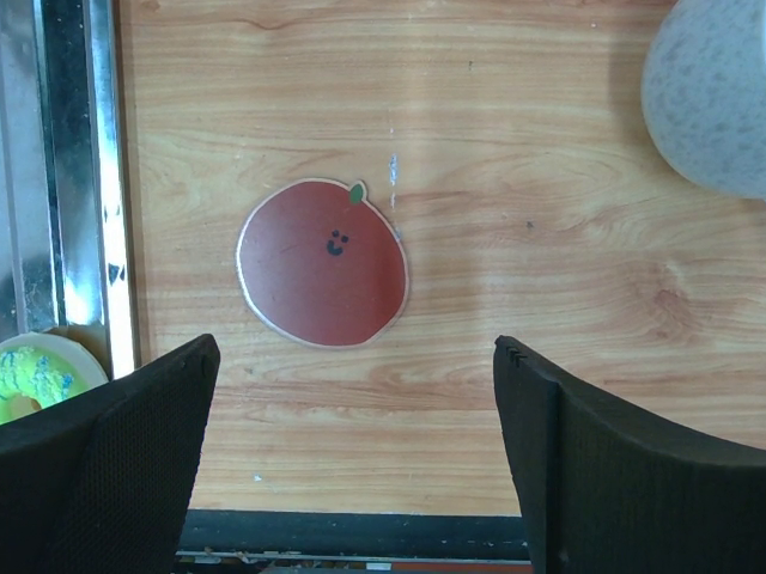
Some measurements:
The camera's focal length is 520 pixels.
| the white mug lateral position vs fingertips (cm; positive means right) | 12.8 |
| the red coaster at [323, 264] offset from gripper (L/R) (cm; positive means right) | -2.1 |
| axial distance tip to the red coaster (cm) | 9.3 |
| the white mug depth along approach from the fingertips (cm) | 6.9 |
